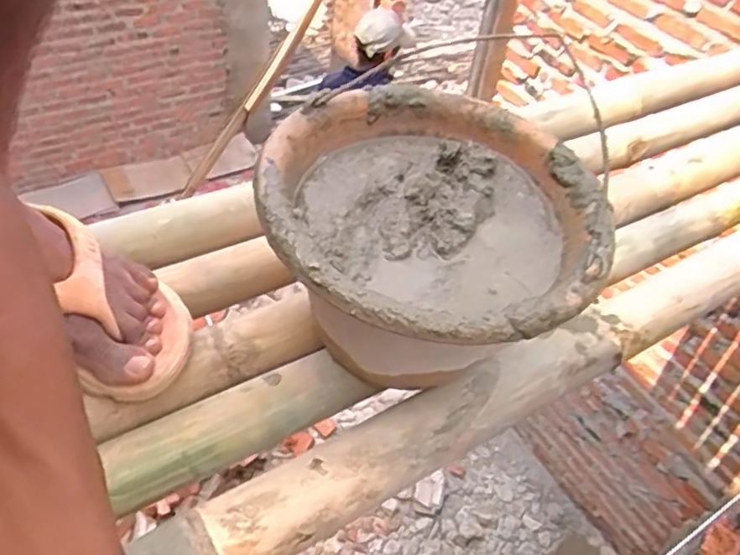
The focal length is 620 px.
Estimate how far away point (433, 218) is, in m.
0.423
